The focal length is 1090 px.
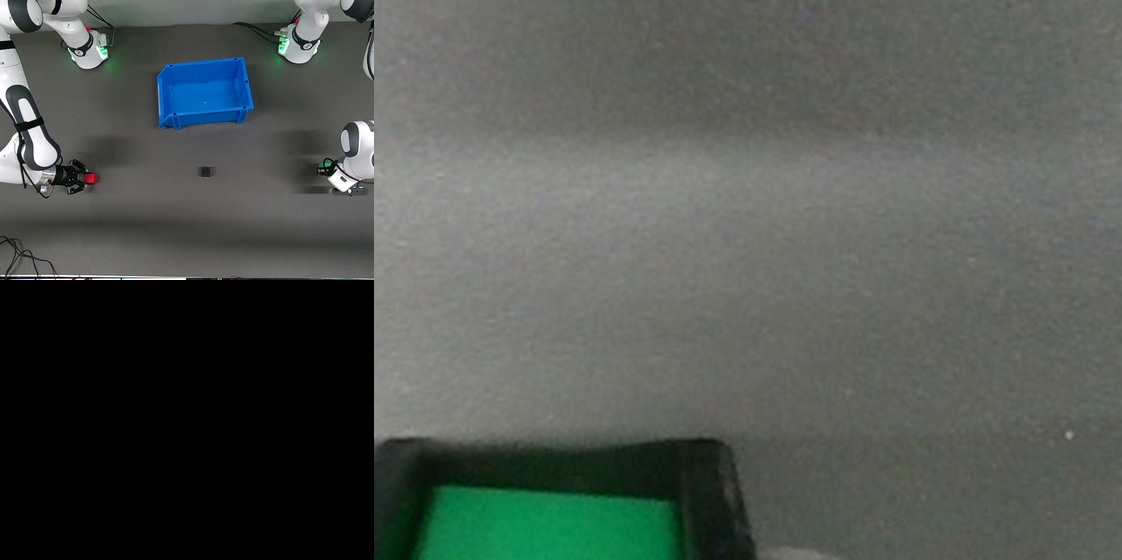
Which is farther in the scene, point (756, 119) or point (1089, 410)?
point (1089, 410)

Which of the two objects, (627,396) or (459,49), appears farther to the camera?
(627,396)

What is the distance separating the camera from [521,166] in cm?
13.7

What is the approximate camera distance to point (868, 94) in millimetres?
138

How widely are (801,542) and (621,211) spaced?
56 mm

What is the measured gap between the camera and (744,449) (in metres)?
0.155

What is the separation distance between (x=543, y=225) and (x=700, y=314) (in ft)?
0.079

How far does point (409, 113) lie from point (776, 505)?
0.075 metres

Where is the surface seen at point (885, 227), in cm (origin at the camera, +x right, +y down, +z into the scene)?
(1.8, -0.7, 14.5)

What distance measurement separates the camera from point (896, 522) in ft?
0.530

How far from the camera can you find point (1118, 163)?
0.144 meters

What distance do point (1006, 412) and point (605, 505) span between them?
0.185 ft

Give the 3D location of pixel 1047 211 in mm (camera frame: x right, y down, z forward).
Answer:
(38, -9, 146)

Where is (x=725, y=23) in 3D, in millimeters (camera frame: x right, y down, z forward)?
(-3, -32, 132)

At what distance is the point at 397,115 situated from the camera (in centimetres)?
13.3

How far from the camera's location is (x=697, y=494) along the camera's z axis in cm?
14.7

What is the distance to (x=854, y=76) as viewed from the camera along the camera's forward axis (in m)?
0.137

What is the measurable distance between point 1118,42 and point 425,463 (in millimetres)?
107

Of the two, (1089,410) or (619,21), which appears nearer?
(619,21)

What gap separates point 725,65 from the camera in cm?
13.4

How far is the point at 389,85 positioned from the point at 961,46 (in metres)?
0.072
